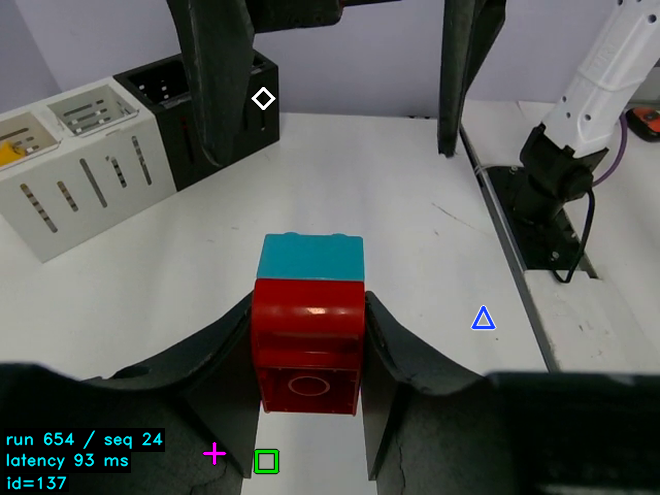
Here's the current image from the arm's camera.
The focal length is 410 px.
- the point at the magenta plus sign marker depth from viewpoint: 7.9cm.
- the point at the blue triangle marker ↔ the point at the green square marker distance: 29.9cm.
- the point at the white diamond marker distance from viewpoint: 57.7cm.
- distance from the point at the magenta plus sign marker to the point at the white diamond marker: 56.5cm.
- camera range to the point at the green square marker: 37.8cm.
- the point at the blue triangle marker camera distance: 49.5cm.
